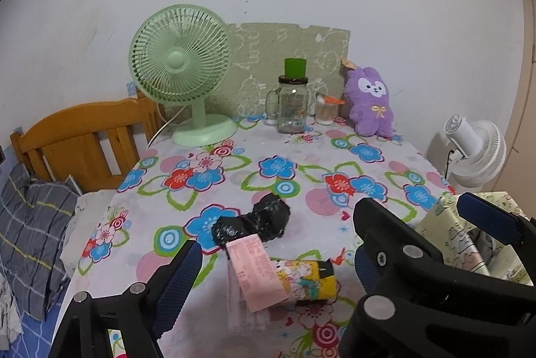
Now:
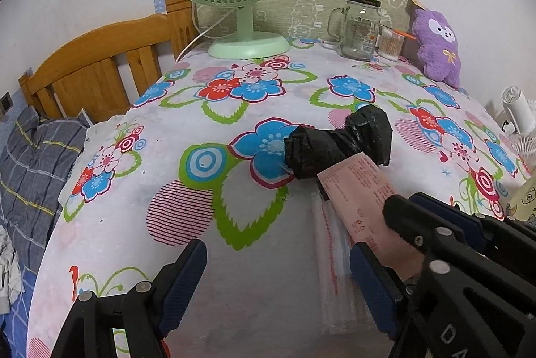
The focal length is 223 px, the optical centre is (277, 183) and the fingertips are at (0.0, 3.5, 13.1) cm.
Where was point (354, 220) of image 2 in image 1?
[240, 271]
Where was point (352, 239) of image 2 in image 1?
[239, 282]
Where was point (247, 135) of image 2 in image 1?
[195, 219]
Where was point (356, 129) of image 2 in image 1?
[257, 214]
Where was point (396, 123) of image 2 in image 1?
[306, 195]
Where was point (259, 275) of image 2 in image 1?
[197, 304]
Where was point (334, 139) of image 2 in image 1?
[243, 222]
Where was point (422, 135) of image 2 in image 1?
[329, 200]
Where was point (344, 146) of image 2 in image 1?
[249, 226]
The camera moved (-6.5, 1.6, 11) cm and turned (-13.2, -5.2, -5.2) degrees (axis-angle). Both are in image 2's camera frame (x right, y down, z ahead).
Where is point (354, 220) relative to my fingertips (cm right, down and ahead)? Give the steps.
Same point in image 1: (240, 271)
Lens distortion: too large to triangulate
Depth ≈ 12.6 cm
Right of the camera ≈ 4.6 cm
Down from the camera ≈ 2.2 cm
Offset = (right, down, depth) − fingertips = (4.6, 2.2, 12.6) − (0.0, 3.5, 13.1) = (4.6, -1.3, -0.5) cm
Would the fingertips close on that exact spot? maybe
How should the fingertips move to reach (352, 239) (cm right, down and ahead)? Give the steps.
Same point in image 1: (239, 282)
Lens distortion: too large to triangulate
Depth ≈ 14.5 cm
Right of the camera ≈ 5.2 cm
Down from the camera ≈ 3.9 cm
Offset = (right, down, depth) − fingertips = (5.2, 3.9, 14.5) − (0.0, 3.5, 13.1) = (5.2, 0.4, 1.4) cm
Would the fingertips close on that exact spot? no
